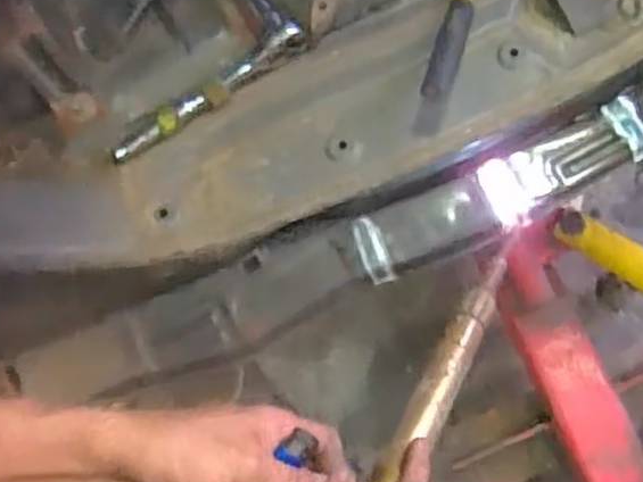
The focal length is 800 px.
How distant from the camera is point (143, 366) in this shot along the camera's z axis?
71.6 cm

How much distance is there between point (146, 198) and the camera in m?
0.716

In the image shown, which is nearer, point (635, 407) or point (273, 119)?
point (273, 119)

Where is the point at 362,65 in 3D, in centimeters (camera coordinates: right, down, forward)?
(3.7, -15.8, 71.5)

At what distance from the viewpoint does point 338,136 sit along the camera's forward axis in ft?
2.320

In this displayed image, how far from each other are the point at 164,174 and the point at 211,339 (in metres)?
0.149

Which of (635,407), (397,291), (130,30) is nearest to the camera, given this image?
(130,30)

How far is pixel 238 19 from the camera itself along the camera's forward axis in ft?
2.520

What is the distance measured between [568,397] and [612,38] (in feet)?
1.999

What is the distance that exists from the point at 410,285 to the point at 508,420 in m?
0.267

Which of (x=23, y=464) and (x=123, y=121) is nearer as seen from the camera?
(x=23, y=464)

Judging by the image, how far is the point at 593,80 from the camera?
67.8 cm

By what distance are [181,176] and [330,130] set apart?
5.32 inches

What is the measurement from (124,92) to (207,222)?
6.29 inches

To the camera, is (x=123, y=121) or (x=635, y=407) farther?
(x=635, y=407)

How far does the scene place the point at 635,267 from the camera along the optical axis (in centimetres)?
108.6

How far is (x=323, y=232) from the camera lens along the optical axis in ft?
2.356

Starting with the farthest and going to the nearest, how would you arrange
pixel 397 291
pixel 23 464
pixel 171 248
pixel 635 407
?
pixel 397 291 → pixel 635 407 → pixel 171 248 → pixel 23 464

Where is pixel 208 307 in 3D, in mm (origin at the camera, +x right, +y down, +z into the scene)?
(-94, 57, 714)

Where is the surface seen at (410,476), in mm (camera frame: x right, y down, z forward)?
(52, 135, 463)

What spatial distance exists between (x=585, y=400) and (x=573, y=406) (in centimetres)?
2.0

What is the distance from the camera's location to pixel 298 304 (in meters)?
0.705

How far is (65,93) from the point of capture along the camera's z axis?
0.753 metres
